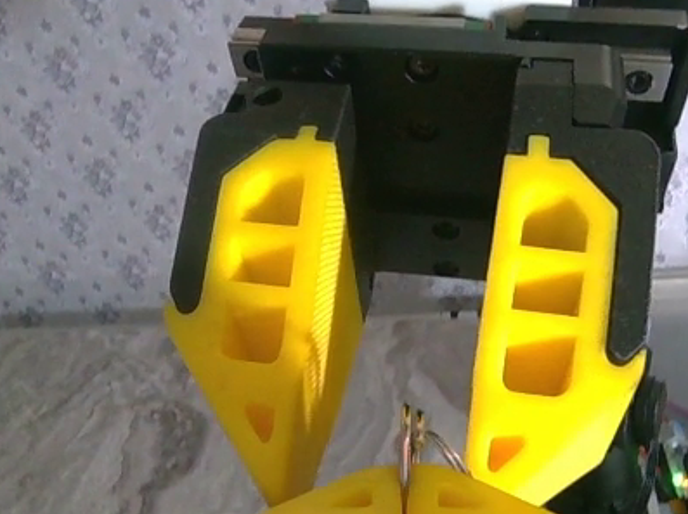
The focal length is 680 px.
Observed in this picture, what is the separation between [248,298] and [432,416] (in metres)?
0.51

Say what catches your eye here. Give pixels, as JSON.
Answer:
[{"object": "keyring", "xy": [411, 440]}]

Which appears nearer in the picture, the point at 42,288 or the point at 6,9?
the point at 6,9

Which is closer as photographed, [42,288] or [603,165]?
[603,165]

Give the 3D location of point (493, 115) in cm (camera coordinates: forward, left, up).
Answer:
(13.5, -3.0, 2.9)

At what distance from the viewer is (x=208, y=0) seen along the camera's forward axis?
701 mm

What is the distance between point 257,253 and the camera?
12.2 cm

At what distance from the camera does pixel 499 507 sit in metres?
0.07

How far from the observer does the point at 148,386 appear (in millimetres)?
709

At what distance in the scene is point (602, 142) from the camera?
114mm

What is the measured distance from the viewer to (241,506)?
0.54 m

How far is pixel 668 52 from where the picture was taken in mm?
129

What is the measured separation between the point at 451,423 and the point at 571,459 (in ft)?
1.64

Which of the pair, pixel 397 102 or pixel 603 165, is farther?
pixel 397 102

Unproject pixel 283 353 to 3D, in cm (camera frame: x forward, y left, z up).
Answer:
(11.2, 1.0, -1.6)

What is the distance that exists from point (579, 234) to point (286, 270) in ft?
0.17

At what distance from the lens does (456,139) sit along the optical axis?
0.466 feet

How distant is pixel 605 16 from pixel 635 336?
0.07 m
